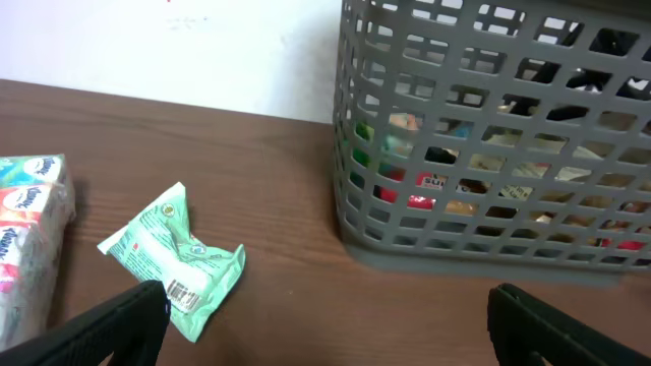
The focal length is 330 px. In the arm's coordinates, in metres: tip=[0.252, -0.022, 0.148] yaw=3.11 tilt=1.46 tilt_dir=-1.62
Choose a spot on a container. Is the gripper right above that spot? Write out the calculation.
Container: pixel (448, 249)
Going straight down, the gripper lands: below the picture
Gap right in the picture ≈ 0.137 m
Gap up in the picture ≈ 0.168 m
Picture right, in the arm's axes = (cos(yaw), sin(yaw)) = (cos(3.11), sin(3.11)) = (-1.000, 0.032)
Picture up, in the arm's axes = (-sin(yaw), cos(yaw)) = (-0.032, -1.000)
Move = gap right × picture right + gap up × picture up = 0.137 × (-1.000, 0.032) + 0.168 × (-0.032, -1.000) = (-0.142, -0.164) m
Target = tip + move = (0.252, -0.022) + (-0.142, -0.164) = (0.110, -0.186) m
Distance to move = √((-0.142)² + (-0.164)²) = 0.217 m
Lined up (within 0.02 m)? 0.217 ≥ 0.02, so no
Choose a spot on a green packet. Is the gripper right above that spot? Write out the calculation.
Green packet: pixel (178, 259)
Going straight down, the gripper lands: below the picture
Gap right in the picture ≈ -0.095 m
Gap up in the picture ≈ 0.122 m
Picture right, in the arm's axes = (cos(yaw), sin(yaw)) = (cos(3.11), sin(3.11)) = (-1.000, 0.032)
Picture up, in the arm's axes = (-sin(yaw), cos(yaw)) = (-0.032, -1.000)
Move = gap right × picture right + gap up × picture up = -0.095 × (-1.000, 0.032) + 0.122 × (-0.032, -1.000) = (0.091, -0.125) m
Target = tip + move = (0.252, -0.022) + (0.091, -0.125) = (0.343, -0.147) m
Distance to move = √(0.091² + (-0.125)²) = 0.155 m
Lined up (within 0.02 m)? 0.155 ≥ 0.02, so no
